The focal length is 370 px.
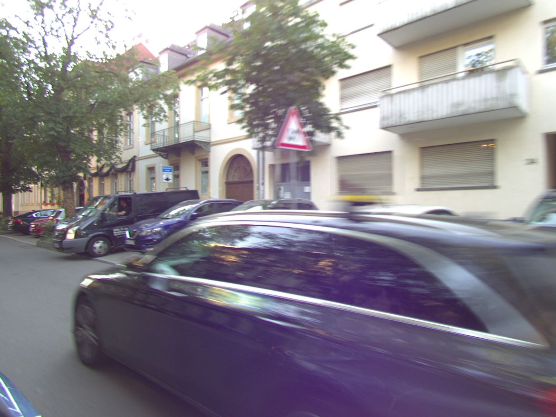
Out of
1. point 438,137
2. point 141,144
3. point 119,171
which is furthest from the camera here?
point 119,171

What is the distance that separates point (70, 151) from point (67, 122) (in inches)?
47.6

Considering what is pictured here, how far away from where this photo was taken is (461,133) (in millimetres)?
10174

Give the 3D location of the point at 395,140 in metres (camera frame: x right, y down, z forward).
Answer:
(3.78, -2.14, 11.56)

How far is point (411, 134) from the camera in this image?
11192 millimetres

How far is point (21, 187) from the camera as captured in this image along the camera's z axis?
2455 centimetres

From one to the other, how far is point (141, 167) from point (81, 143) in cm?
869

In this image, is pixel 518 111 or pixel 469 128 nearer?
pixel 518 111

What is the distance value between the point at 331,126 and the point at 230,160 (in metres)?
10.1

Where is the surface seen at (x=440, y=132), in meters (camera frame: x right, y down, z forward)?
(4.81, -2.18, 10.56)

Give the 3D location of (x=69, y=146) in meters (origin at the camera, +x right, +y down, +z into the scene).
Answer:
(-9.02, -2.62, 16.19)

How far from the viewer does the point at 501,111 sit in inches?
344

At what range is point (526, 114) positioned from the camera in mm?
8931

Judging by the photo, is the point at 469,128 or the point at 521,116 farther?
the point at 469,128

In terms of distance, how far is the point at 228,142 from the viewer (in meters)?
17.6

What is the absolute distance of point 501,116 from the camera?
358 inches

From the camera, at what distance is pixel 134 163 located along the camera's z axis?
972 inches

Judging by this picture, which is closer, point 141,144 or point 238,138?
point 238,138

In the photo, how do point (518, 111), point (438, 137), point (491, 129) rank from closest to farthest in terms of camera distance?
point (518, 111)
point (491, 129)
point (438, 137)

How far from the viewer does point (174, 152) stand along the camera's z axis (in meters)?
20.6

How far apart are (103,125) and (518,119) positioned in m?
17.7

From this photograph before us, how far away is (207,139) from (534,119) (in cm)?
1414

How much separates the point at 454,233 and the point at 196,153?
745 inches
